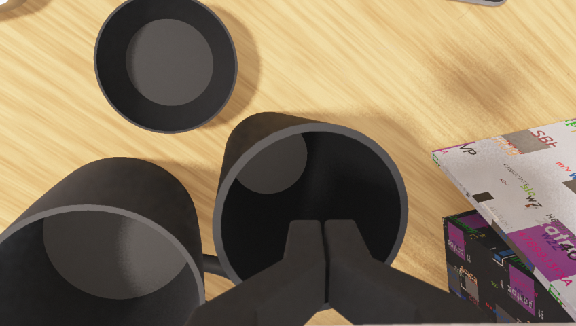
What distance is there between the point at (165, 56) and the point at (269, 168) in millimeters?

85 mm

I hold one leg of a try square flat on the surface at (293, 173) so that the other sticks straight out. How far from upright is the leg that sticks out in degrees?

0°

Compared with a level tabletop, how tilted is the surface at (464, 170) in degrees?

70°

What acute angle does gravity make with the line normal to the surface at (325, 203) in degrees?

84°

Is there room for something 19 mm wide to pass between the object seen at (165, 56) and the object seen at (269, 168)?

no

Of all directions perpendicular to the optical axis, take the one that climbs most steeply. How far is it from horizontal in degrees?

18°

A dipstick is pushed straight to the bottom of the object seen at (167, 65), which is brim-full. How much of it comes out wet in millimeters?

25 mm

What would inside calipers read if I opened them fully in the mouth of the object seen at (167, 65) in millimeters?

66 mm

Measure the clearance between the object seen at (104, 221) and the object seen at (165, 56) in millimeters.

21 mm

